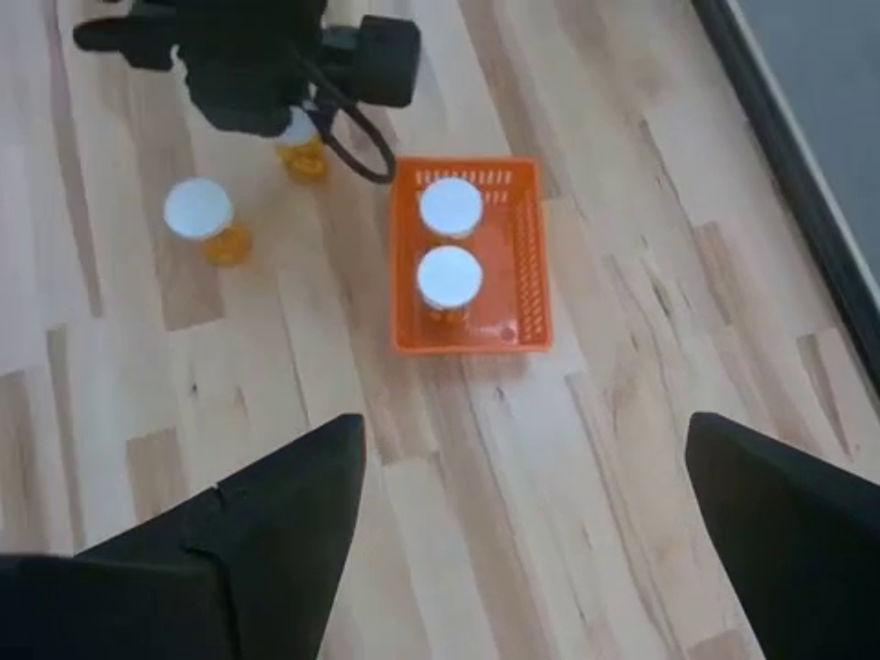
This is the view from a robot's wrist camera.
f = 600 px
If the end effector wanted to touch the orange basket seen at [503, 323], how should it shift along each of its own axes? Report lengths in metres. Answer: 0.014 m to the right, 0.105 m down, 0.354 m forward.
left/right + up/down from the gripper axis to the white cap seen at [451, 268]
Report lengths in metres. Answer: 0.025 m to the left, 0.049 m down.
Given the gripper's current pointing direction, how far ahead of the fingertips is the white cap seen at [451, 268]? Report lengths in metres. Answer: About 0.310 m.
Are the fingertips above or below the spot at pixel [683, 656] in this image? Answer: Above.
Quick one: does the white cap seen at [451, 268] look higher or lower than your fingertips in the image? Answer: Higher.
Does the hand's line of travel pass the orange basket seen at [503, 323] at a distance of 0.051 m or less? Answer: Nope.
